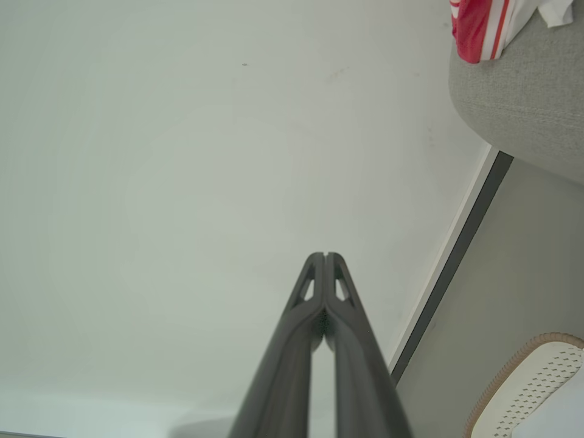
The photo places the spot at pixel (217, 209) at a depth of 67.7 centimetres.
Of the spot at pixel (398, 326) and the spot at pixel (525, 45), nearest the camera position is the spot at pixel (525, 45).
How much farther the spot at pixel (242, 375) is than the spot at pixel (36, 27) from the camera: 33.5 centimetres.
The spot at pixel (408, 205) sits 66.4 centimetres from the camera.
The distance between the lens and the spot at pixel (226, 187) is 65.6 centimetres.
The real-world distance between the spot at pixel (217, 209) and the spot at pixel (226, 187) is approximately 5.7 centimetres.
